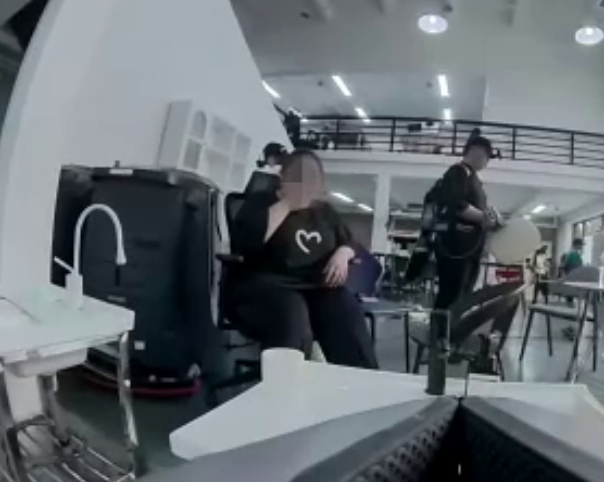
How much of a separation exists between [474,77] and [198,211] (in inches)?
244.69

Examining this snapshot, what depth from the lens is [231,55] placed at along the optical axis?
3570 mm

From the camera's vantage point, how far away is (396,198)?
6.575m

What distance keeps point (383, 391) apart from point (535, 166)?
20.383 feet

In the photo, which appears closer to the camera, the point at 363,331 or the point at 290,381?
the point at 290,381

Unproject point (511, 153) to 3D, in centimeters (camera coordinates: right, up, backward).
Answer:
(384.9, 176.6, -527.2)

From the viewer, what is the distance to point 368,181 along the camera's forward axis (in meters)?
6.615

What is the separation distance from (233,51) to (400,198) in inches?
167.08

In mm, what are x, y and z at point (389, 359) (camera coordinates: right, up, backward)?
(560, -826, -2169)

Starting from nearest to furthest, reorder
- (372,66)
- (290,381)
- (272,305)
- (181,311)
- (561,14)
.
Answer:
(290,381) → (272,305) → (181,311) → (561,14) → (372,66)

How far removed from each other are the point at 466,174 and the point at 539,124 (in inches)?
189.65

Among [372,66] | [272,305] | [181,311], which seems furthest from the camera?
[372,66]

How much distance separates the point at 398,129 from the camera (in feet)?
21.406

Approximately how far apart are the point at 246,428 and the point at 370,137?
6.847m

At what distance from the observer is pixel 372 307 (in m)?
1.921

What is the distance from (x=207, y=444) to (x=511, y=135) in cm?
670.8

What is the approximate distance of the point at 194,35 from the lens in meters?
3.063

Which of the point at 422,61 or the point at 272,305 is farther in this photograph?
the point at 422,61

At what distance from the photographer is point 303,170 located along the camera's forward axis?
1514mm

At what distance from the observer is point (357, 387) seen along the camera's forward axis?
2.176ft

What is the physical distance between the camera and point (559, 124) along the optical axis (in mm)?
4808

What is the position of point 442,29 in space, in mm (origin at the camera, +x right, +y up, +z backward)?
(2100, 3740, -4782)

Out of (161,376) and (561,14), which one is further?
(561,14)
